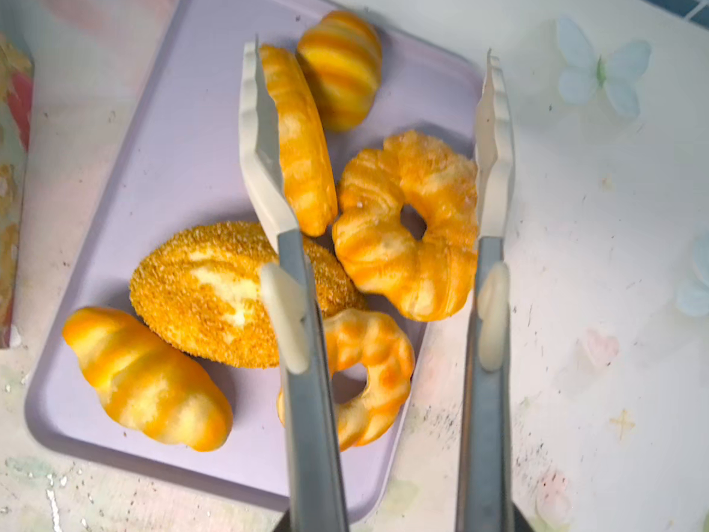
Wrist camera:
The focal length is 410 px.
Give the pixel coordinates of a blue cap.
There isn't a blue cap in this view.
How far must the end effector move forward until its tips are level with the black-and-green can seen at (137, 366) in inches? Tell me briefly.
This image doesn't seem to have a black-and-green can in it.
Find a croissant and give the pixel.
(302, 137)
